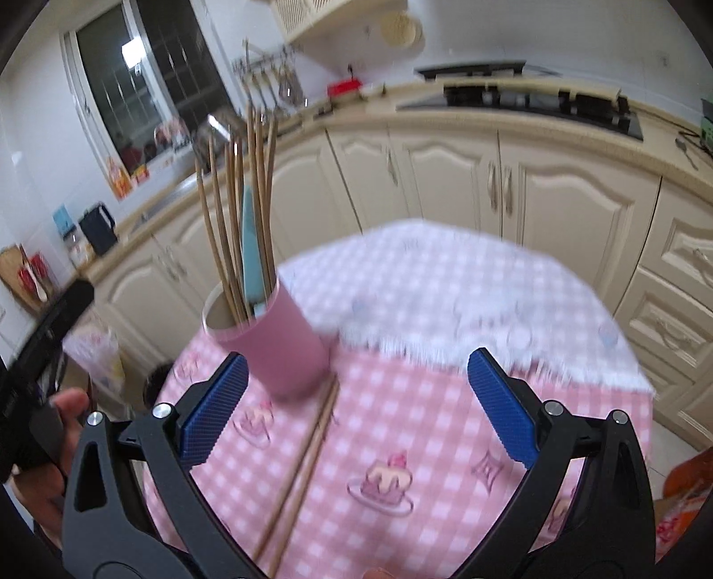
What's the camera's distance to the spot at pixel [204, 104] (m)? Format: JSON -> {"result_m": 1.24}
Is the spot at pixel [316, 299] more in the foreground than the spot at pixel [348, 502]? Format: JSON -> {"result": false}
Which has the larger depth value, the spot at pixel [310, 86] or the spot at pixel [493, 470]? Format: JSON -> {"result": "spot at pixel [310, 86]"}
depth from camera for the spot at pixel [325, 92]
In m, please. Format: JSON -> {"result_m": 1.54}
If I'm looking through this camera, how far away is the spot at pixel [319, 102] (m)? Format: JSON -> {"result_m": 1.36}
